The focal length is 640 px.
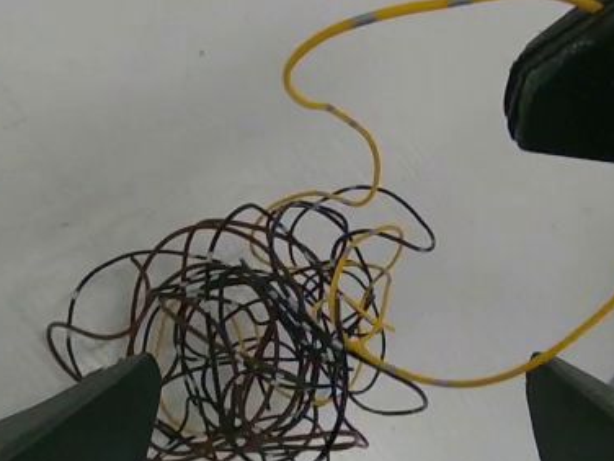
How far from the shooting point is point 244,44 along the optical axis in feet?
1.008

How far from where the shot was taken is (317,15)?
0.328 m

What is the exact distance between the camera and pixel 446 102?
34.6 cm

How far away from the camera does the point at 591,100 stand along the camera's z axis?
0.088 m

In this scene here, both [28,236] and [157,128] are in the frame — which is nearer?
[28,236]

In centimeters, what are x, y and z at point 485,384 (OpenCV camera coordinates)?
(9.0, 7.7, 31.0)

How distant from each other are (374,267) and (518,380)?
9.8 centimetres

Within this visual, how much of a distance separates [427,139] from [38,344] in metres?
0.207

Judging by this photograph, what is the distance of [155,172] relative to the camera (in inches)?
10.80

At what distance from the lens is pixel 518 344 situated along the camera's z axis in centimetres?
32.4

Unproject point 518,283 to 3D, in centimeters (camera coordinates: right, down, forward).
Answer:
(11.3, 2.8, 33.4)

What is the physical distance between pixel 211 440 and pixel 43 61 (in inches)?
6.52

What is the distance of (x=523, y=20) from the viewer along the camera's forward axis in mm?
385

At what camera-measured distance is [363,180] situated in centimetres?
31.3

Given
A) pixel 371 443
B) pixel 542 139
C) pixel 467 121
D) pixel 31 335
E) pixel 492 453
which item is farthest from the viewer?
pixel 467 121

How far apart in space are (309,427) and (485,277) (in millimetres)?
124

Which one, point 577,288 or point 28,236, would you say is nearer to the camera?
point 28,236

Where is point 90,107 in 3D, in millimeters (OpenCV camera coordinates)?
(-87, -49, 271)

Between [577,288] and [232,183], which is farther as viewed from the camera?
[577,288]

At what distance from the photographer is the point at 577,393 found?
114mm

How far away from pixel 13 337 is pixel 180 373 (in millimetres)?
62

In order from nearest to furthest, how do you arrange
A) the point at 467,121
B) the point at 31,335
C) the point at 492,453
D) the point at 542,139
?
the point at 542,139 → the point at 31,335 → the point at 492,453 → the point at 467,121

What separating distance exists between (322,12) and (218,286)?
15.2cm
